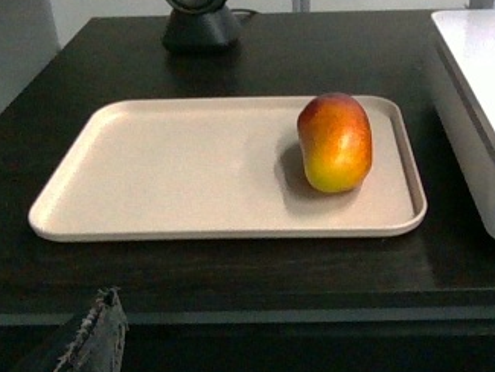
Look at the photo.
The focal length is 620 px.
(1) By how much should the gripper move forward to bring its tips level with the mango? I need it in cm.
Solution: 33.7 centimeters.
